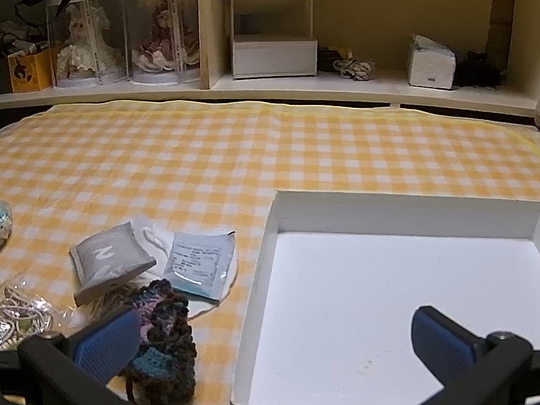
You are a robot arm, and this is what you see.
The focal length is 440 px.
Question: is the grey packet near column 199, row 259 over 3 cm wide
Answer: Yes

